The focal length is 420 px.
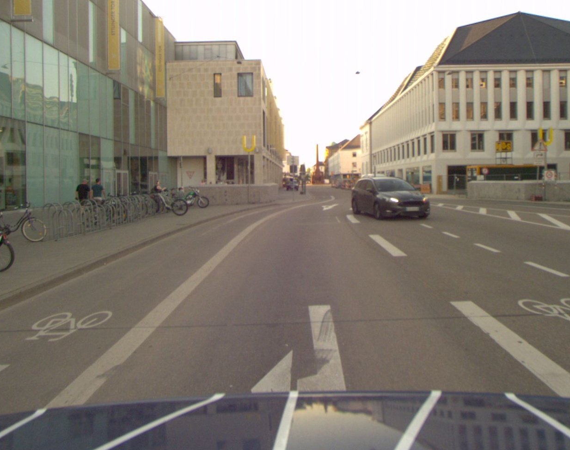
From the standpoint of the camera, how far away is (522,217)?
15.1 m

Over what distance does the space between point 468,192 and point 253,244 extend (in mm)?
32927

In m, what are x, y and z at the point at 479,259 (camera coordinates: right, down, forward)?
(3.59, 0.62, 7.81)

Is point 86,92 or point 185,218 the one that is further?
point 86,92

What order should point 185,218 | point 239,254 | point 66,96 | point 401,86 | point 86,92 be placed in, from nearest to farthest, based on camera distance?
point 239,254, point 185,218, point 66,96, point 86,92, point 401,86

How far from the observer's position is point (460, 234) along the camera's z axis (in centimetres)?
1112

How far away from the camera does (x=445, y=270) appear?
23.4 feet

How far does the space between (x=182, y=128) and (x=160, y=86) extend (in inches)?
203

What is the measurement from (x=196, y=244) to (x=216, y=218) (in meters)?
6.29

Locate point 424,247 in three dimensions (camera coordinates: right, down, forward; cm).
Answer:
(309, 48, 935)

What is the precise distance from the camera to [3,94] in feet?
63.5

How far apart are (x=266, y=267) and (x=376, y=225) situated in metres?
6.69

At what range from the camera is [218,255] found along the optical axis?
9.48 metres

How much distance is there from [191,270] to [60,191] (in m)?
19.8

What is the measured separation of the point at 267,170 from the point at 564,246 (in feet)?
135

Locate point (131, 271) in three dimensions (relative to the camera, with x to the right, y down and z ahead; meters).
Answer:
(-2.90, 0.85, 8.14)

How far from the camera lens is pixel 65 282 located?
22.9ft

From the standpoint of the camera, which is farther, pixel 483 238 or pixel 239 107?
pixel 239 107

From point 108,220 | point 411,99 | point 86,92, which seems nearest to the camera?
point 108,220

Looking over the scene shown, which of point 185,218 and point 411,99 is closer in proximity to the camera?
point 185,218

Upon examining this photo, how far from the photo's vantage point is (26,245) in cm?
1154

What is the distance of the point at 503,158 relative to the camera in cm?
4240

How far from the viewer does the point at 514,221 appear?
1348cm
